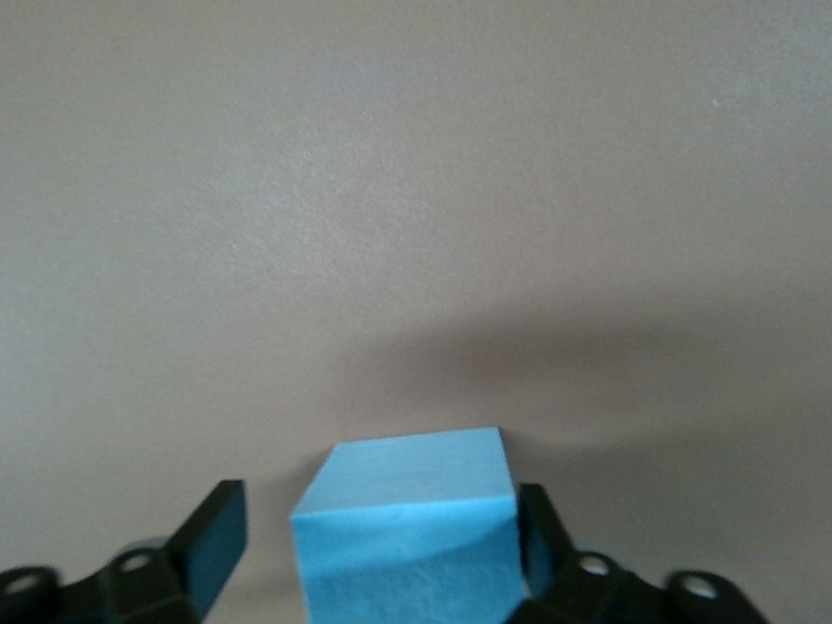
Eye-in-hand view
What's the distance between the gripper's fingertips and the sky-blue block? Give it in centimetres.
3.3

